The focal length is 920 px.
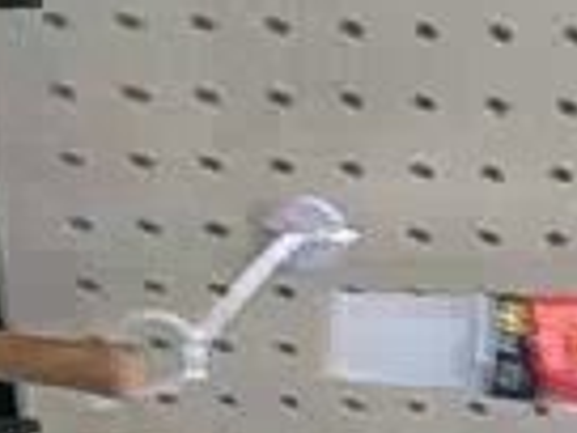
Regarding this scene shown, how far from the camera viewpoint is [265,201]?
39.8 centimetres

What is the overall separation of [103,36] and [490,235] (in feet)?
0.586

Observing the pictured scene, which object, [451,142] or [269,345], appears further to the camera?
[269,345]

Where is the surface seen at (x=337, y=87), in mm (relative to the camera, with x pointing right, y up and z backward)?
(21, 53, -374)

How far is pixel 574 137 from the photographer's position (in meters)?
0.366

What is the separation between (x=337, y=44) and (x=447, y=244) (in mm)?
97

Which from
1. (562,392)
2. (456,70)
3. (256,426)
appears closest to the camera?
(562,392)

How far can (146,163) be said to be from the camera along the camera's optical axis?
402 millimetres

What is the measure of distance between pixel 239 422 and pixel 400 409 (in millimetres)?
76

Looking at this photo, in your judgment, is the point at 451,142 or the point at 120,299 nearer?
the point at 451,142

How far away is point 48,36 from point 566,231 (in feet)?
0.744

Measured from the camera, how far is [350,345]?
31.4 cm

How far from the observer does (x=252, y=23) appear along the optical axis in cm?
37.0

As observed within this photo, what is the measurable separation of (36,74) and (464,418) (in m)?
0.240

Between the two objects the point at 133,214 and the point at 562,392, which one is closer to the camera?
the point at 562,392

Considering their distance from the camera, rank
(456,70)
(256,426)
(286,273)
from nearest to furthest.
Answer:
(456,70) < (286,273) < (256,426)

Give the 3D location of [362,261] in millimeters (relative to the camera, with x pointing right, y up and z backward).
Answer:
(33, -19, -401)

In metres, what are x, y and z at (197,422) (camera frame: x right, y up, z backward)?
(-0.041, -0.097, -0.444)

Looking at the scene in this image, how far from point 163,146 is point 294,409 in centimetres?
13.7

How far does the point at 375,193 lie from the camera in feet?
1.275

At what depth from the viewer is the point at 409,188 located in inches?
15.19

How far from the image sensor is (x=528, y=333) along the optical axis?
0.295 m

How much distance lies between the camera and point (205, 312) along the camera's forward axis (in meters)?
0.422
